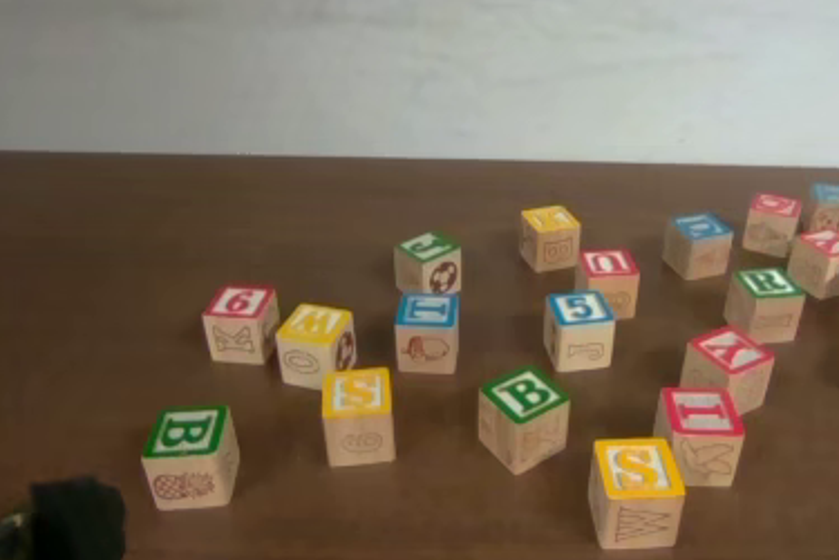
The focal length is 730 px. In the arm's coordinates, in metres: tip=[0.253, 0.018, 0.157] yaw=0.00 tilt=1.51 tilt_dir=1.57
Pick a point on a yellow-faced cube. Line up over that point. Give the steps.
Yellow-faced cube: at (316, 350)
Spot straight below the gripper: below the image
Offset right in the image ~ -0.079 m
Offset up in the image ~ 0.221 m
Image right, in the arm's axes = (cos(yaw), sin(yaw)) = (cos(0.00), sin(0.00)) = (1.000, 0.000)
Image up, in the arm's axes = (-sin(yaw), cos(yaw)) = (0.000, 1.000)
Move = offset right * image right + offset up * image up = -0.079 * (1.000, 0.000) + 0.221 * (0.000, 1.000) = (-0.079, 0.221) m
New position = tip + move = (0.253, 0.018) + (-0.079, 0.221) = (0.174, 0.239) m
Distance to move = sqrt((-0.079)**2 + 0.221**2) = 0.235 m
Lined up to begin with (within 0.02 m)? 0.235 >= 0.02, so no
